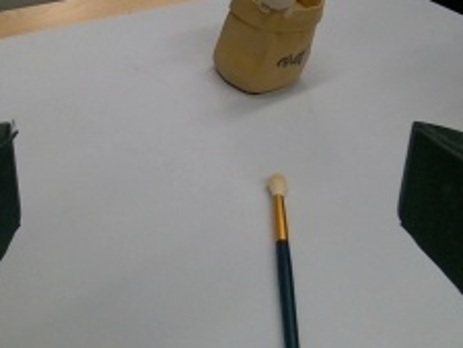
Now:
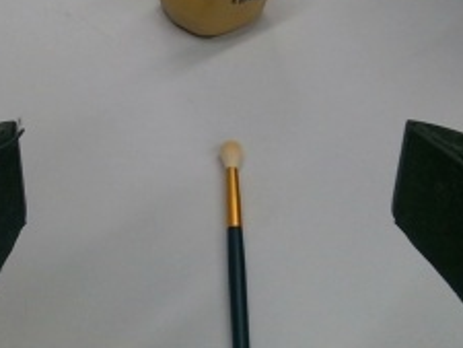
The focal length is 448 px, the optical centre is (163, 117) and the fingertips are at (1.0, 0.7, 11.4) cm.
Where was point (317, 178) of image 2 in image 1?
[352, 210]
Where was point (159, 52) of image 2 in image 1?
[212, 103]
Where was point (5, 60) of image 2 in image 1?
[83, 100]
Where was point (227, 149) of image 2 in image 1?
[274, 180]
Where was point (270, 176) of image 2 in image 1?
[311, 205]
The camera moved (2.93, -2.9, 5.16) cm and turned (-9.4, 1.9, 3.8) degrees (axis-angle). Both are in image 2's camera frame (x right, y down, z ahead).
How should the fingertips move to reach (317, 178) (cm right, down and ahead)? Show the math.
Same point in image 1: (352, 210)
Lens distortion: small
Without the rotation = (352, 210) rotated by (9.4, -1.9, -3.8) degrees = (335, 123)
Shift in y = 123 − 178 = -55 px
Pixels from centre = 123 − 117 = 6 px
Depth = (focal length × move down − pixels from centre × move ahead) / shift = (448 × (-2.9) − 6 × 5.16) / (-55) = (-1299.2 − 30.96) / (-55) = -1330.16 / (-55) = 24.2 cm
Right of the camera = (x − centre x) × depth / focal length = (317 − 163) × 24.2 / 448 = 8.3 cm
Down from the camera = (y − centre y) × depth / focal length = (178 − 117) × 24.2 / 448 = 3.3 cm
Offset = (right, down, depth) − fingertips = (8.3, 3.3, 24.2) − (1.0, 0.7, 11.4) = (7.3, 2.6, 12.8) cm
Would the fingertips close on that exact spot? no
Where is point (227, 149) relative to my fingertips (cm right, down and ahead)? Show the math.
Same point in image 1: (274, 180)
Lens distortion: small
Without the rotation = (274, 180) rotated by (9.4, -1.9, -3.8) degrees = (259, 99)
Shift in y = 99 − 149 = -50 px
Pixels from centre = 99 − 117 = -18 px
Depth = (focal length × move down − pixels from centre × move ahead) / shift = (448 × (-2.9) − (-18) × 5.16) / (-50) = (-1299.2 − (-92.88)) / (-50) = -1206.32 / (-50) = 24.1 cm
Right of the camera = (x − centre x) × depth / focal length = (227 − 163) × 24.1 / 448 = 3.4 cm
Down from the camera = (y − centre y) × depth / focal length = (149 − 117) × 24.1 / 448 = 1.7 cm
Offset = (right, down, depth) − fingertips = (3.4, 1.7, 24.1) − (1.0, 0.7, 11.4) = (2.4, 1.0, 12.7) cm
Would the fingertips close on that exact spot? no
